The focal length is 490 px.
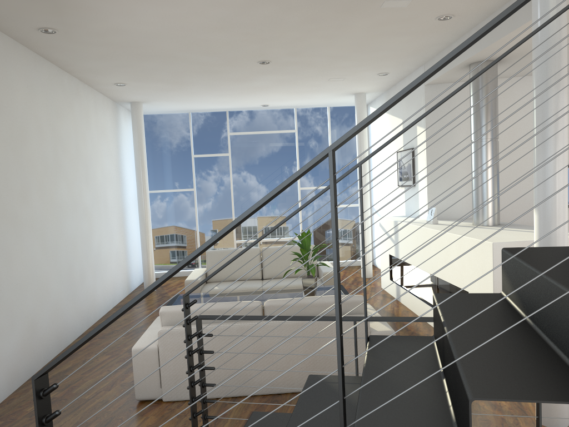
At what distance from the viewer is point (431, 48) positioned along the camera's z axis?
170 inches

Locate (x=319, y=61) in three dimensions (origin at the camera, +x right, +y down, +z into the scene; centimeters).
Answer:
(33, -154, 462)

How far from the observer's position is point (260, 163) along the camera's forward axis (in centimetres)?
736

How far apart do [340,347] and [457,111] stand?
444cm

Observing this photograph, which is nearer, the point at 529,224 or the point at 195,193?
the point at 529,224

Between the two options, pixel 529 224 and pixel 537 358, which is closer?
pixel 537 358

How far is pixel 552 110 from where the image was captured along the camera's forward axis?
2313 mm

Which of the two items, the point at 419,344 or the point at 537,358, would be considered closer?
the point at 537,358

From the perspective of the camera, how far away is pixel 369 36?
12.8 feet

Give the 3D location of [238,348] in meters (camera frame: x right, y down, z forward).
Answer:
(-0.28, 0.73, 2.96)

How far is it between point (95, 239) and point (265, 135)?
125 inches

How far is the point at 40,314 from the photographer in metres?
3.72

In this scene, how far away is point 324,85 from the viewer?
18.9 ft

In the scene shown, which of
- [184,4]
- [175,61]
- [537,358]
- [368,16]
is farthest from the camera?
[175,61]

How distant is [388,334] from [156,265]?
505 cm

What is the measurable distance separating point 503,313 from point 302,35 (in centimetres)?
289

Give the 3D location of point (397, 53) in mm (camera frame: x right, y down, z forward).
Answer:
(1018, -1562, 4458)

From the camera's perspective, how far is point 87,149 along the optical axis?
16.3 feet

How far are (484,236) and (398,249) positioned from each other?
168 cm

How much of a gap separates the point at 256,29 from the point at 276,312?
2039mm

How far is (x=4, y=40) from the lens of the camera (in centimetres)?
340

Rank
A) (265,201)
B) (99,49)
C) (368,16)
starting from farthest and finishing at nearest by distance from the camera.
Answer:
1. (99,49)
2. (368,16)
3. (265,201)

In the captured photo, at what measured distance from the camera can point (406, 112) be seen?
5553mm
